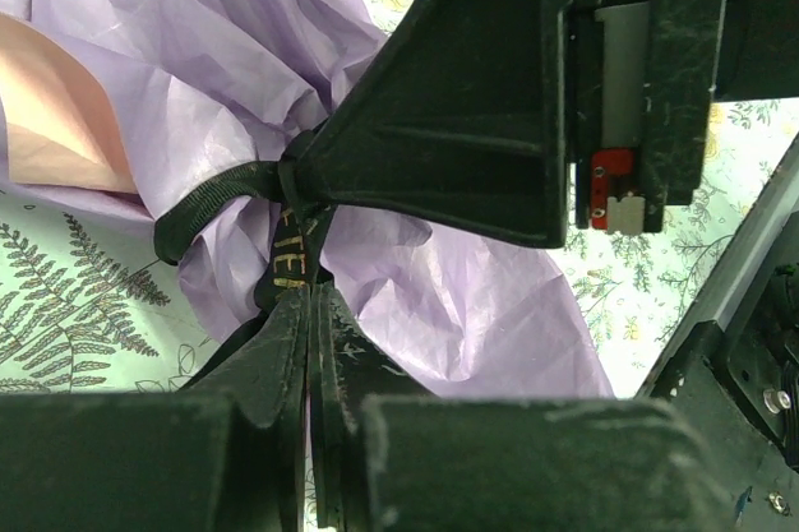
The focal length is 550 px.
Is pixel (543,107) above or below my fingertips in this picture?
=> Above
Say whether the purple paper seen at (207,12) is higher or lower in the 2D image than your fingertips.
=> Higher
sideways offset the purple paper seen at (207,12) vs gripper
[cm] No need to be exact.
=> Left 4 centimeters
